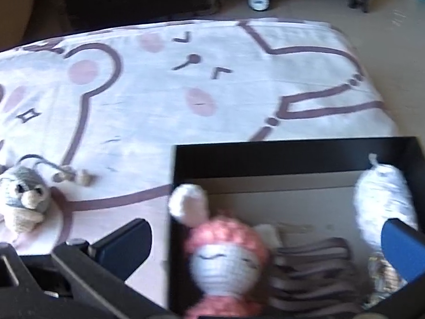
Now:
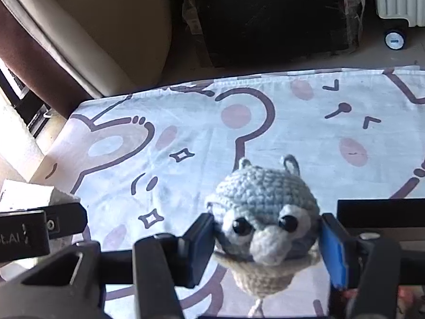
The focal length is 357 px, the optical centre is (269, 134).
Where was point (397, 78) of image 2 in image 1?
[251, 29]
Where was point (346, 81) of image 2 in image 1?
[197, 33]
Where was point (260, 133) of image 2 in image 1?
[106, 88]
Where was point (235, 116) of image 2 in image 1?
[82, 72]
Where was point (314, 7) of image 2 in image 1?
out of view
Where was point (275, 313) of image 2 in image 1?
hidden
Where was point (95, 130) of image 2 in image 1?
out of view
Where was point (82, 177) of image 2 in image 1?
out of view
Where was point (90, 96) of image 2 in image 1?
out of view
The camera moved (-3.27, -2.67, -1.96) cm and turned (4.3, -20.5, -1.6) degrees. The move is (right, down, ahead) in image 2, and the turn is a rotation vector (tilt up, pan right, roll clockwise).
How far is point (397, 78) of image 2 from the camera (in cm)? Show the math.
Match in image 1: (251, 29)
Lens distortion: too large to triangulate
Depth ≈ 47.7 cm
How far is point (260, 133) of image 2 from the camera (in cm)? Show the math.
Match in image 1: (106, 88)
Lens distortion: too large to triangulate
Depth ≈ 46.5 cm
